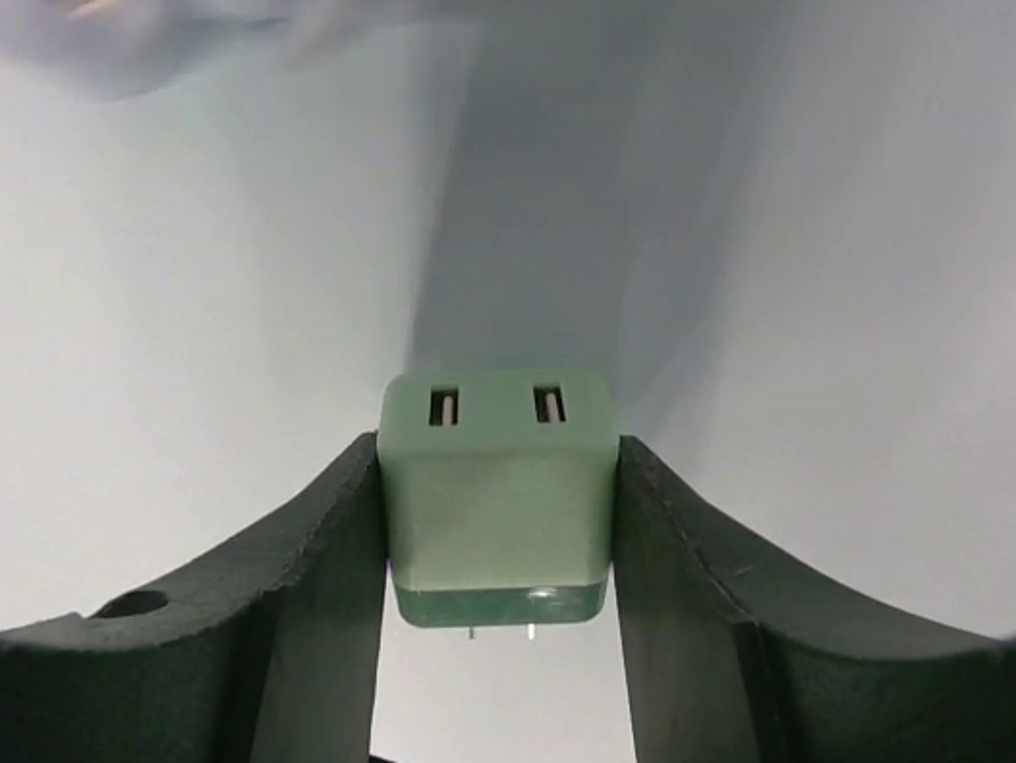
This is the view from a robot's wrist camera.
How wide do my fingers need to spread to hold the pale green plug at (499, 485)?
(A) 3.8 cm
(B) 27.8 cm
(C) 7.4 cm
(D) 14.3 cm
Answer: (A) 3.8 cm
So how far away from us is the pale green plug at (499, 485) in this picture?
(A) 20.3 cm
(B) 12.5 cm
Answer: (B) 12.5 cm
